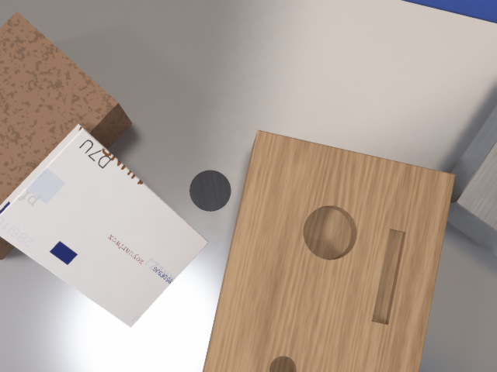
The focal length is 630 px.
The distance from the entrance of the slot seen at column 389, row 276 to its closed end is 0.5 centimeters.
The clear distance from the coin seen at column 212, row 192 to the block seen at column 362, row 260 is 0.5 centimeters.
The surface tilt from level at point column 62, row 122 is 0°.
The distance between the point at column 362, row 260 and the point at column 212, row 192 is 8.5 centimeters.
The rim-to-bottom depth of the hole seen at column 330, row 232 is 1.2 centimeters.
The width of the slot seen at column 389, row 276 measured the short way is 0.7 centimeters.
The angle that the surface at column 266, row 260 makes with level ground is 0°.
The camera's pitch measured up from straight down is 6°.
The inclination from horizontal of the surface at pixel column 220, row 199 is 0°.
